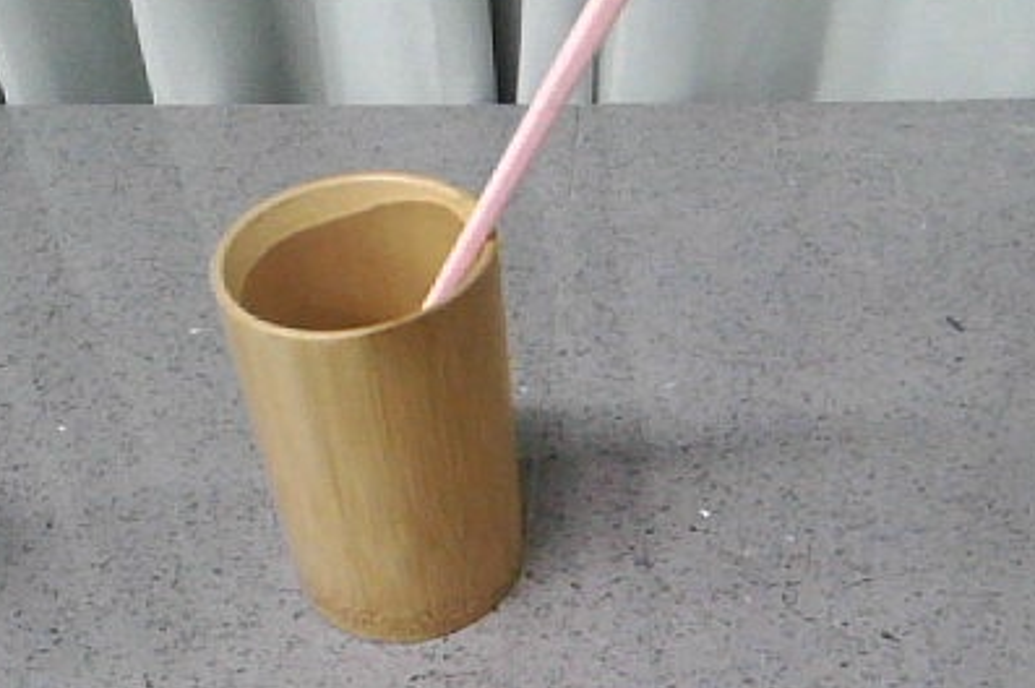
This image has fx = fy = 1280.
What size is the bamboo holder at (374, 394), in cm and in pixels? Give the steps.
True size ≈ 14.8 cm
Edges: (333, 179), (446, 632)
Size in pixels = √((446 − 333)² + (632 − 179)²) = 467 px
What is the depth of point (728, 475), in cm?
47.9
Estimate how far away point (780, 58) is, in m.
0.695
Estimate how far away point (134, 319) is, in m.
0.564
